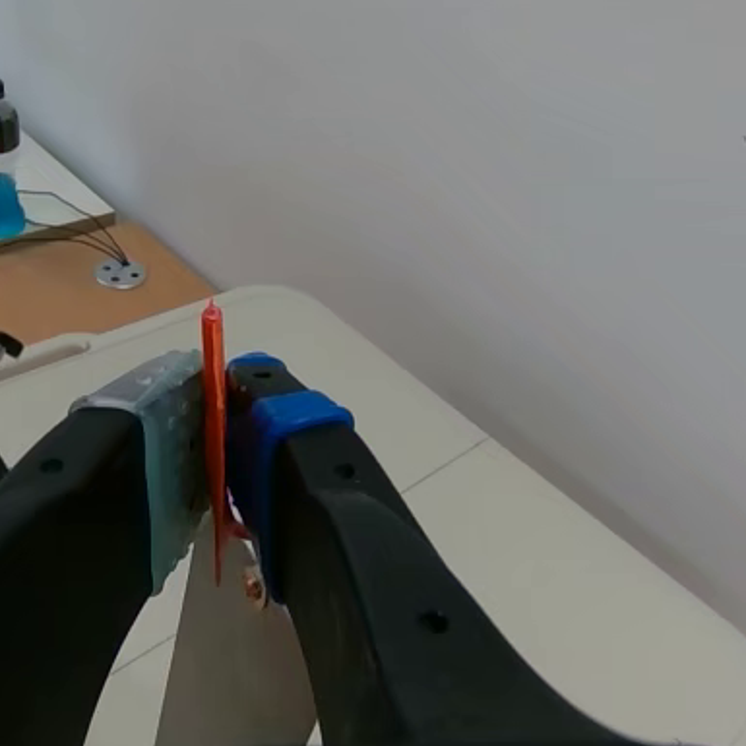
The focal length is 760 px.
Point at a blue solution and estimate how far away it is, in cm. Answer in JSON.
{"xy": [0, 214], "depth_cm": 110.0}
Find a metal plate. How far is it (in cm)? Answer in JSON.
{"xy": [117, 274], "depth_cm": 110.1}
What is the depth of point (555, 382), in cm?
73.7
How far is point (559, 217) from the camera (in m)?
0.674
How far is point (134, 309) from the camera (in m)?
1.045
